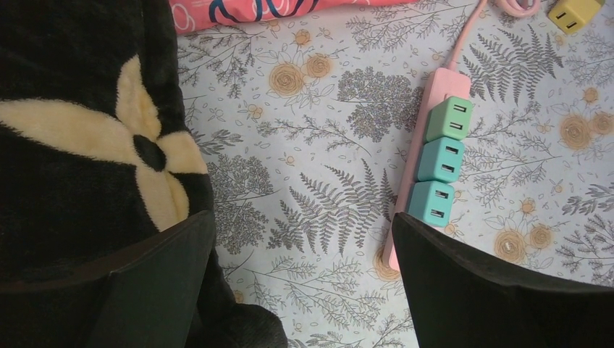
To hide the light blue plug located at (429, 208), which half of the photo should you cover, the left or right?

right

Measuring the pink power strip's sideways offset from the gripper along the camera's left-to-right axis, is it positive or negative?

positive

When the gripper slides sideways to push the light blue plug, which side of the gripper trails, left or right, from the camera's view?

left

Seen from the wrist camera, should the robot steer its gripper right or left to approach the pink power strip?

right

